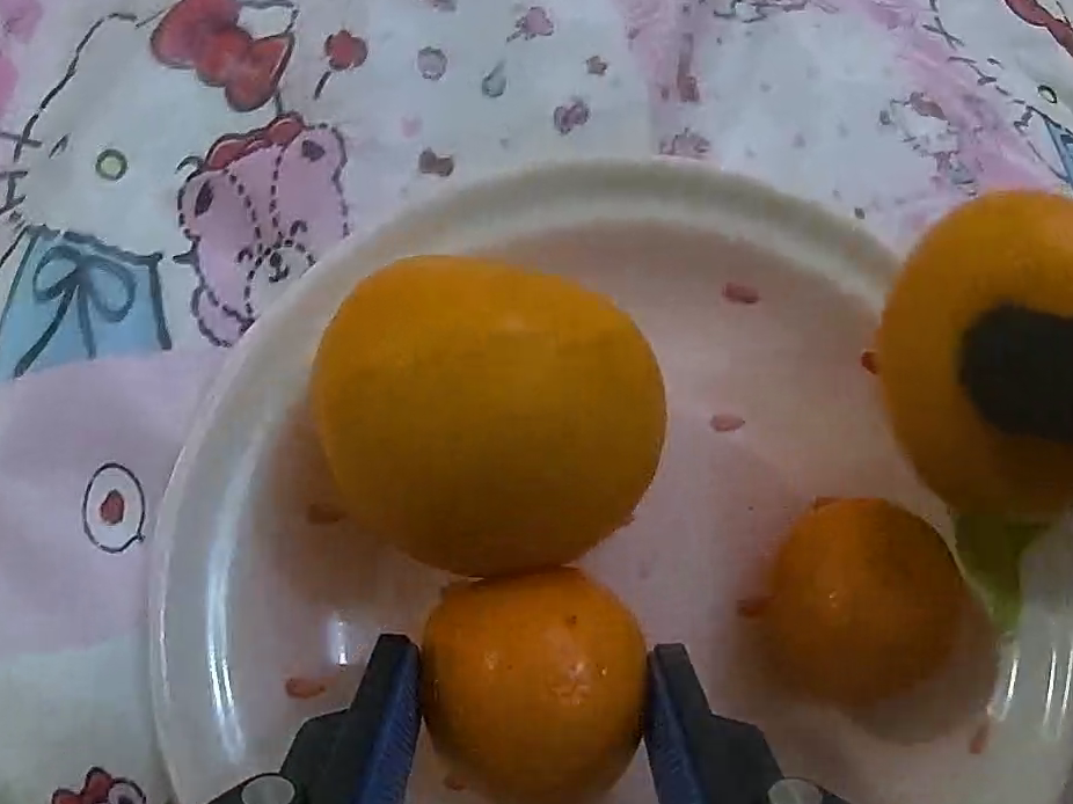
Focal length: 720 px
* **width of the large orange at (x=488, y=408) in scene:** 57mm
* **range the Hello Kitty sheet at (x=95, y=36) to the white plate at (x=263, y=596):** 185mm
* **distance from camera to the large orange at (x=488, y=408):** 99mm
